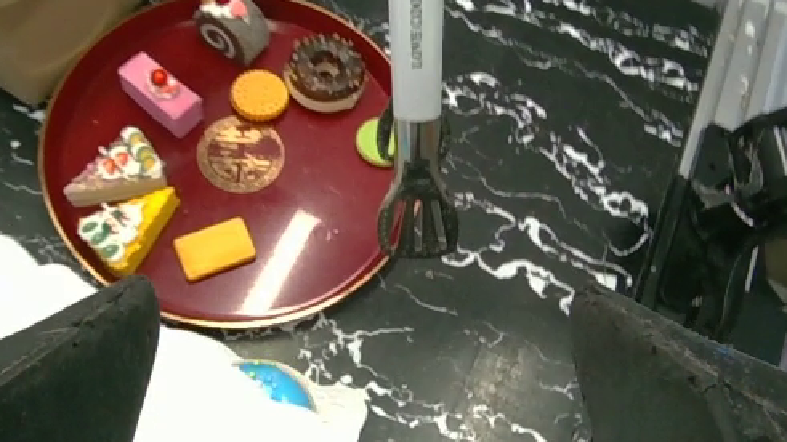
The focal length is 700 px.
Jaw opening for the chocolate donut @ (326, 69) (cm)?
6.8 cm
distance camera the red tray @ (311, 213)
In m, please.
About 0.562 m.
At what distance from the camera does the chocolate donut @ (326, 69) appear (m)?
0.605 m from the camera.
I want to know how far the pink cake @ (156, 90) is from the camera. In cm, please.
Looks like 54.3 cm.
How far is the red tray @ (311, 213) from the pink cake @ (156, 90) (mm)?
It comes to 156 mm.
